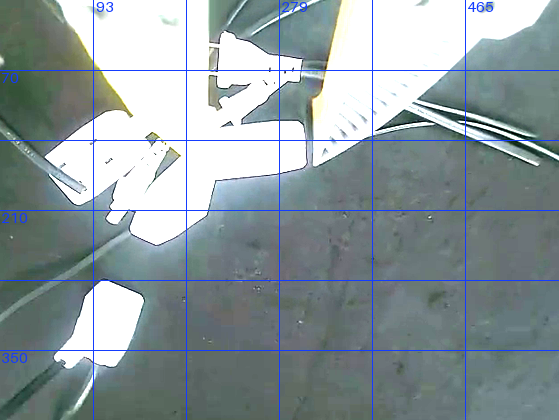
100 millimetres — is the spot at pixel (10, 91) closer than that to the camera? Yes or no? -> No.
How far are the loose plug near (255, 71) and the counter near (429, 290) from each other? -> Approx. 156 millimetres.
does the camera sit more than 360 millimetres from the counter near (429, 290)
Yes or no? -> No.
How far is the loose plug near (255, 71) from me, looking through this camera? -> Approx. 191 millimetres.
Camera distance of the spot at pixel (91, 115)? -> Approx. 225 millimetres.
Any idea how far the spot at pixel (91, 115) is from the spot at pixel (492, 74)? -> Approx. 207 millimetres.
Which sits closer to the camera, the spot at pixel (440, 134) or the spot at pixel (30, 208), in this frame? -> The spot at pixel (440, 134).
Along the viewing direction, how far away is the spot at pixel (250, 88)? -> Approx. 196 millimetres.
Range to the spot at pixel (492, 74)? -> Approx. 194 millimetres.
